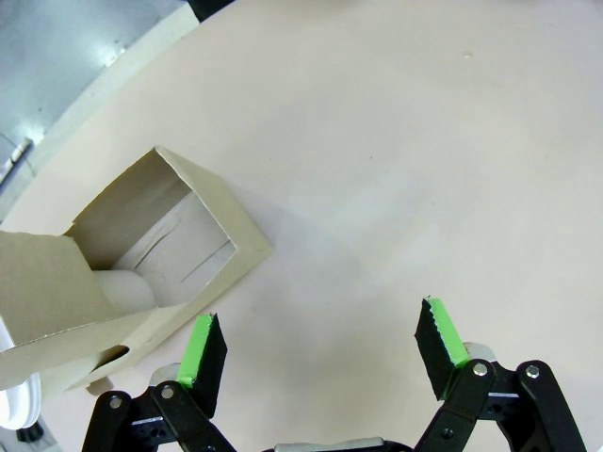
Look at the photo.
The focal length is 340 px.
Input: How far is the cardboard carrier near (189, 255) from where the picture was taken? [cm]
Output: Its depth is about 27.7 cm.
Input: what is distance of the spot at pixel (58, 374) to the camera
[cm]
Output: I'd estimate 14.3 cm.
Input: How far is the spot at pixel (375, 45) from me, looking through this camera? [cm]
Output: About 27.0 cm.
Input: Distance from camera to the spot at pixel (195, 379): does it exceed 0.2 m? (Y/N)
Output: N
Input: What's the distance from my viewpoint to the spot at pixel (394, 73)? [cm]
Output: Estimated at 26.5 cm.
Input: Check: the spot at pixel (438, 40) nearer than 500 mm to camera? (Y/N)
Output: Y
